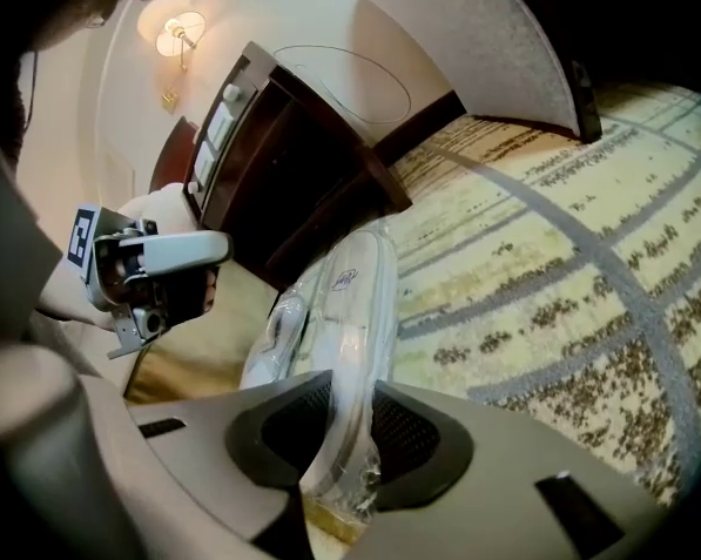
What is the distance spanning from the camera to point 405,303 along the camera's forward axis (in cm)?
20.8

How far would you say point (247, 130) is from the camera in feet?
0.893

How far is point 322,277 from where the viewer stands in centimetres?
45.2

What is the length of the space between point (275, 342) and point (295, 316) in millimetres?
62

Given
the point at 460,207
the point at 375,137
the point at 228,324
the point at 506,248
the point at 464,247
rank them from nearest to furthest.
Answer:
1. the point at 506,248
2. the point at 464,247
3. the point at 460,207
4. the point at 228,324
5. the point at 375,137

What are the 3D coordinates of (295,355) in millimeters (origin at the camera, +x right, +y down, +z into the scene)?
(-107, 144, 319)

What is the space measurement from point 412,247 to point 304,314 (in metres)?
0.239

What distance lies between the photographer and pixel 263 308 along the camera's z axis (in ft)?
1.888

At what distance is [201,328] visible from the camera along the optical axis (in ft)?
1.286

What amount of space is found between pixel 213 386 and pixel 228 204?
0.474 metres

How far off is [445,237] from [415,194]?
0.652ft

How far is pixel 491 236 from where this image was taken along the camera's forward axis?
0.551 feet

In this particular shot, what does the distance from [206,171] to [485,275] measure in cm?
60.9

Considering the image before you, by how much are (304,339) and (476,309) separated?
29.2 cm

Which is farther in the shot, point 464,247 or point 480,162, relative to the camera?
point 480,162

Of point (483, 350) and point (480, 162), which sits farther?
point (480, 162)

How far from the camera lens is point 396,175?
21.75 inches

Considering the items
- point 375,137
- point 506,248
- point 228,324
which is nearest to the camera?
point 506,248

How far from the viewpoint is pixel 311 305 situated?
1.306 feet

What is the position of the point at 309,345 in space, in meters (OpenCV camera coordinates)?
(-0.074, 0.118, 0.305)

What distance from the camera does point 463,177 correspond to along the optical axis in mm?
270

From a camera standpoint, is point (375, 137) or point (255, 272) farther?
point (375, 137)

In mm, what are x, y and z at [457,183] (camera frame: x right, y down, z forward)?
(194, -178, 273)
